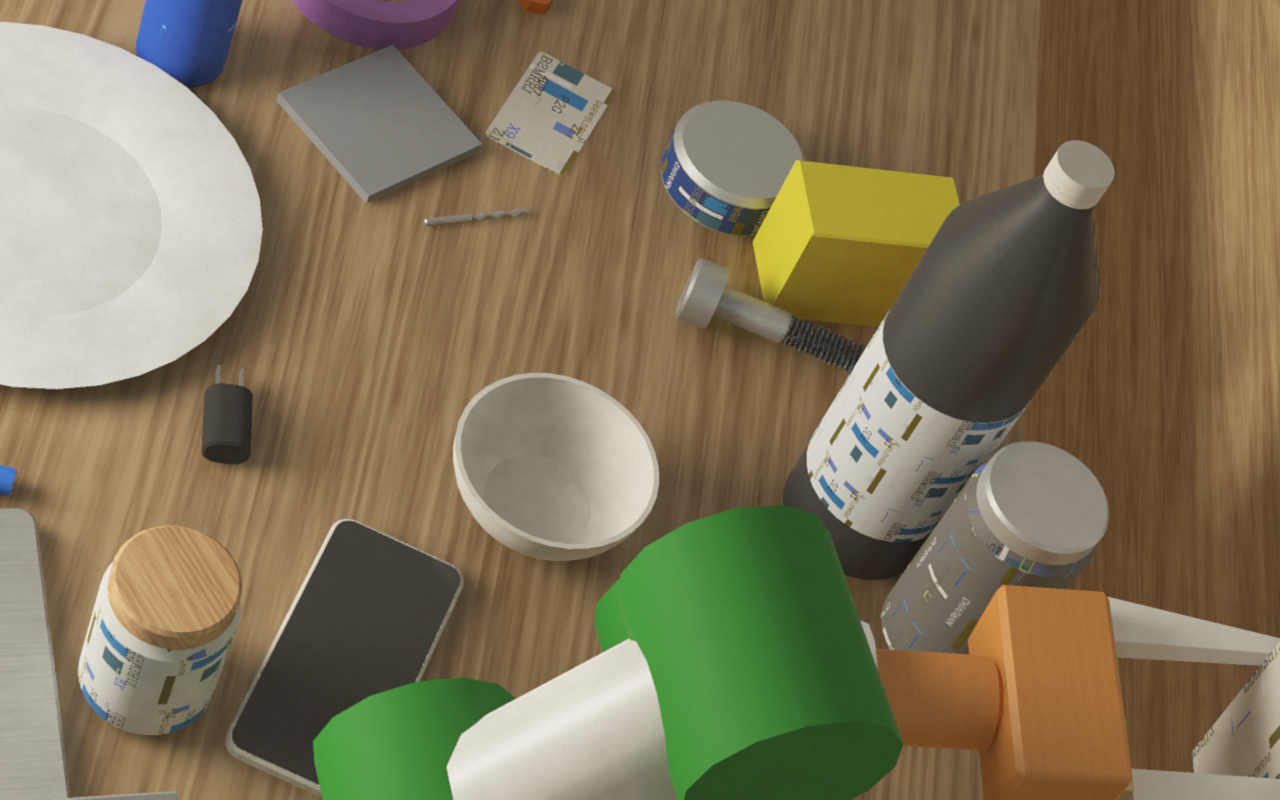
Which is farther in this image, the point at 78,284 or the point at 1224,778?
the point at 78,284

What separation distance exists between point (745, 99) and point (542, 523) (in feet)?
1.233

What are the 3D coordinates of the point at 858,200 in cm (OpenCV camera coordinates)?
(12.7, -11.6, 157.6)

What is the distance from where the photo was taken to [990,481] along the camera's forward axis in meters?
1.390

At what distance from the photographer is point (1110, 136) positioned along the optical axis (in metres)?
2.126

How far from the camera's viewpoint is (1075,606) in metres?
1.302

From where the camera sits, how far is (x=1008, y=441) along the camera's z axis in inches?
63.41

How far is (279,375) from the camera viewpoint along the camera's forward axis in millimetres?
1477

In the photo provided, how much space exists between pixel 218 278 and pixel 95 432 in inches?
4.75

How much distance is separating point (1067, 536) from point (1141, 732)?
1.225ft

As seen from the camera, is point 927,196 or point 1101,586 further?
point 1101,586

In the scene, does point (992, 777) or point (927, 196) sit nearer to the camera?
point (992, 777)

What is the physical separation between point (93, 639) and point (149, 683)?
0.036 meters

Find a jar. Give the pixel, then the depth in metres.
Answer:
[997,543], 1.389 metres

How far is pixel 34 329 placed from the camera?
1437mm

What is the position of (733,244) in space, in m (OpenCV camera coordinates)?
(0.057, -0.094, 1.637)

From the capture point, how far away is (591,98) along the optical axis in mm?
1672

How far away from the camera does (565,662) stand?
56.07 inches
